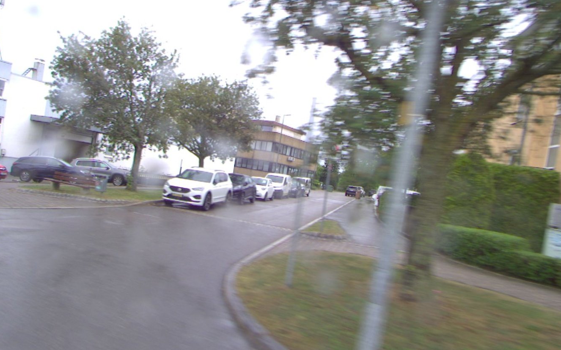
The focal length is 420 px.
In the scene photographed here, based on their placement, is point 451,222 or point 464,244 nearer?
point 464,244

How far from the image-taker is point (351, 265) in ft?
24.7

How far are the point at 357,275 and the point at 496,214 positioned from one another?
10924 millimetres

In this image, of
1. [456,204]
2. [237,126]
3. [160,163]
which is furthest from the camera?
[160,163]

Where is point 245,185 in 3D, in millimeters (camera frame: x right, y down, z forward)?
(-1895, 562, 22187)

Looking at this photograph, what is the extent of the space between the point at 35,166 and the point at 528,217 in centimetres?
2361

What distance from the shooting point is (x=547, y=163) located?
739 inches

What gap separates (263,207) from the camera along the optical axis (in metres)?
21.8

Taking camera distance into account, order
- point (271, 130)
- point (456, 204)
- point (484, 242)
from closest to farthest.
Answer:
1. point (484, 242)
2. point (456, 204)
3. point (271, 130)

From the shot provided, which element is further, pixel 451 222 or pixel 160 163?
pixel 160 163

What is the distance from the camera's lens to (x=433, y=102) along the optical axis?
6.08m

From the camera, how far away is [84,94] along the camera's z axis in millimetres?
17079

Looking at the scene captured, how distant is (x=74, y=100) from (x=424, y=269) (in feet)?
51.9

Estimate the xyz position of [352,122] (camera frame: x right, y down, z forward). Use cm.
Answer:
(82, -58, 496)

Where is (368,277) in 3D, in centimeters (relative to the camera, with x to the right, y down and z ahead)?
(136, 155, 659)

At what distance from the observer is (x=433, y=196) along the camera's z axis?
5.50 meters

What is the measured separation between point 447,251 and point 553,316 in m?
7.97

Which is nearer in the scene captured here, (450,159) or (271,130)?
(450,159)

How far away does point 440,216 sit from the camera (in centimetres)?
550

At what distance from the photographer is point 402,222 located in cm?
371

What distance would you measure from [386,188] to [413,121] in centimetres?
71

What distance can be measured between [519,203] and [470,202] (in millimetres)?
3015

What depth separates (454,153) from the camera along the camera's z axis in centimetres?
562
